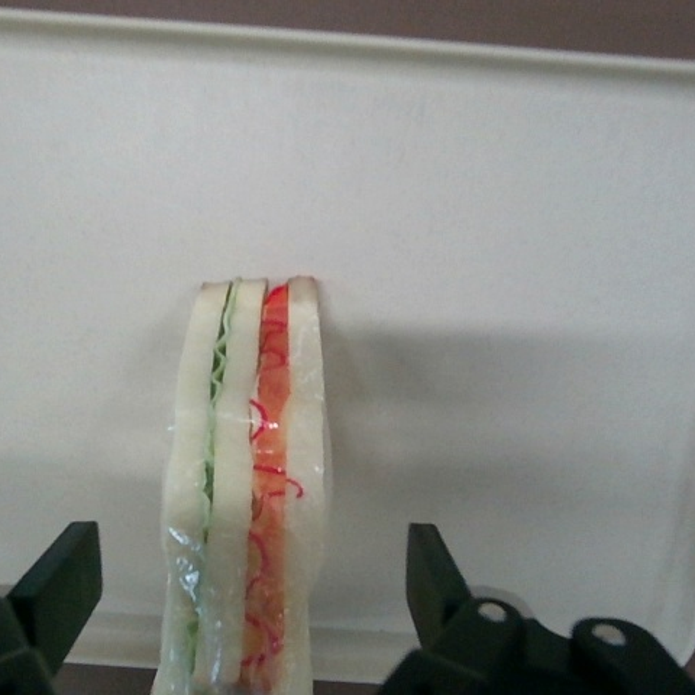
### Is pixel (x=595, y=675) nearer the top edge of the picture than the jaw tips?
No.

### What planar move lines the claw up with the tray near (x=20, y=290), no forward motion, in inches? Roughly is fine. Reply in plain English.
Move the gripper 4 inches to the left and 3 inches up.

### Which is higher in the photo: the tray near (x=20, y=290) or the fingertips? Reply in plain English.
The tray near (x=20, y=290) is higher in the photo.

